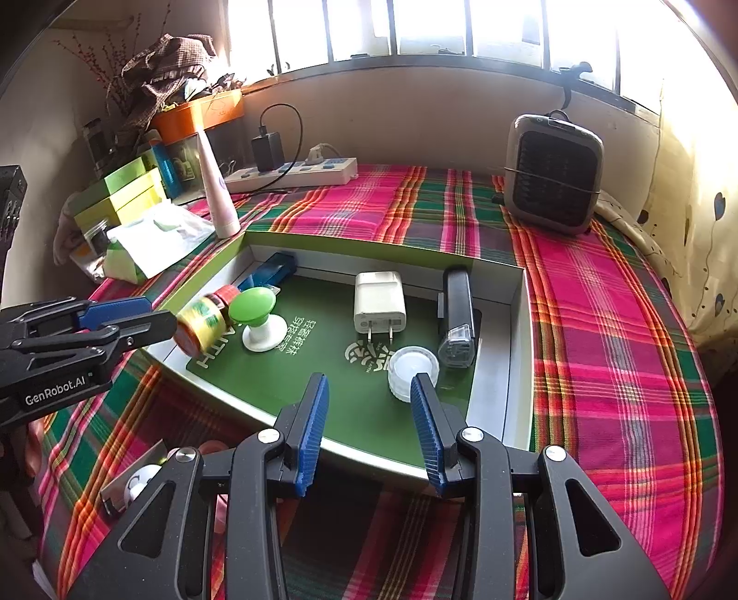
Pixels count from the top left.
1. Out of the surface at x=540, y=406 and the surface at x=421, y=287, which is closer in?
The surface at x=540, y=406
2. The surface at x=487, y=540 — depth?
Roughly 1.6 inches
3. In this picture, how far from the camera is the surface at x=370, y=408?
Roughly 5.9 inches
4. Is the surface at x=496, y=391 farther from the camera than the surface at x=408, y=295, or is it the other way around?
The surface at x=408, y=295
